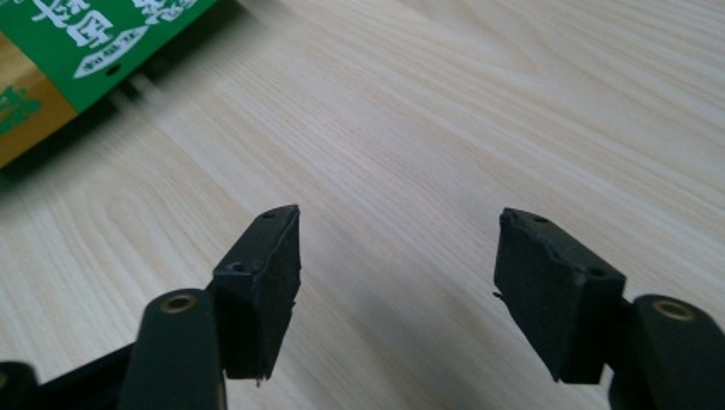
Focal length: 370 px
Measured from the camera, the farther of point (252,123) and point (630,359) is point (252,123).
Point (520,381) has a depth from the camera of 11.4 cm.
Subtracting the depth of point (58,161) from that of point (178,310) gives -10.5 cm.
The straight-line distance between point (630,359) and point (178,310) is 7.7 cm.
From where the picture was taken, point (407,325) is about 12.4 cm away.
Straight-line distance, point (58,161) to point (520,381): 20.7 cm.
